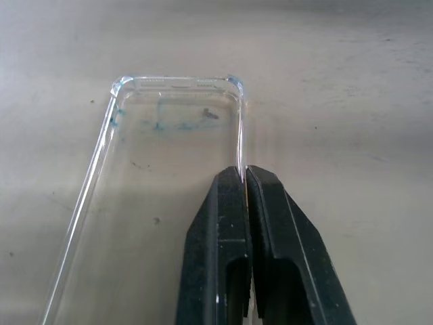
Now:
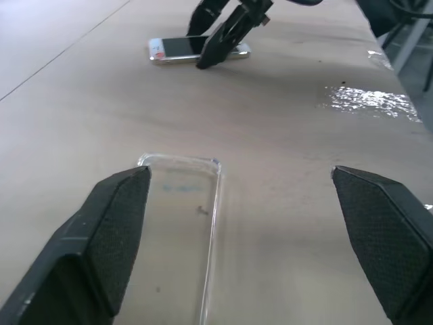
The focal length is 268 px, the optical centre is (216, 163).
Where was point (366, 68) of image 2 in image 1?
out of view
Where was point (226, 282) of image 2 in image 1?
hidden
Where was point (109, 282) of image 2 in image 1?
on the gripper
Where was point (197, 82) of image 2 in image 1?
out of view
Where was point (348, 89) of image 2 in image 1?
out of view
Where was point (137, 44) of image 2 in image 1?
out of view
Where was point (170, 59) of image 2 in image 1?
out of view
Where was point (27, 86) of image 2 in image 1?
out of view
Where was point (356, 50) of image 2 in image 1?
out of view
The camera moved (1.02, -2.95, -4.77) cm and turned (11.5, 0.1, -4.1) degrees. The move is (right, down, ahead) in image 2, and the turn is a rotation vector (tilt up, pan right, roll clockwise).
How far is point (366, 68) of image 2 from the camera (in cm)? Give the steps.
Same point in image 1: out of view, so can't triangulate
Depth: about 30.5 cm
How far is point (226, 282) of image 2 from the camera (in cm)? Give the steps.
Same point in image 1: hidden, so can't triangulate
Depth: about 14.0 cm
